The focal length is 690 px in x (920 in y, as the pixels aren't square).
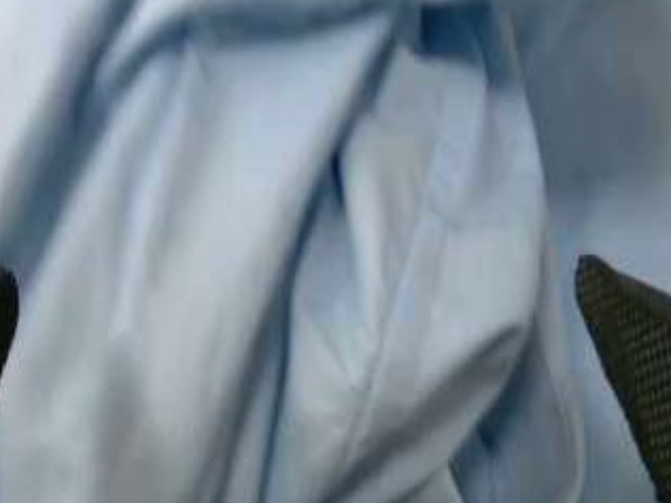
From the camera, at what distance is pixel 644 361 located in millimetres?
110

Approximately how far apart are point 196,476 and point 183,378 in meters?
0.017

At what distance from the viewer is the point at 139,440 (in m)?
0.154

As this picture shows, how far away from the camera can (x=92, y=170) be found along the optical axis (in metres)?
0.167

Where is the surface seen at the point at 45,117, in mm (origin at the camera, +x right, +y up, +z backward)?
(-72, 25, -164)

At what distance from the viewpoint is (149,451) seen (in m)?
0.153

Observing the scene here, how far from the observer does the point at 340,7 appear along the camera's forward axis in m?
0.174

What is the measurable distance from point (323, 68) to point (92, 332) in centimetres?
7.4

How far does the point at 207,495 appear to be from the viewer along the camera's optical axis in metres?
0.157

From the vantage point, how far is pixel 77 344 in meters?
0.157

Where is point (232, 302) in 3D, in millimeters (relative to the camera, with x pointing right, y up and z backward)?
(-24, -9, -159)

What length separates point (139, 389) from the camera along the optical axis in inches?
6.12

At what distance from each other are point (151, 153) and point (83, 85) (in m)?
0.023

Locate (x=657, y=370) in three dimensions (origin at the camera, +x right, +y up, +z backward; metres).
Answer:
(0.046, -0.013, -0.107)

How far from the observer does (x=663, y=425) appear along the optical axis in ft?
0.350

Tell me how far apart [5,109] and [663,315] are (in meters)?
0.146
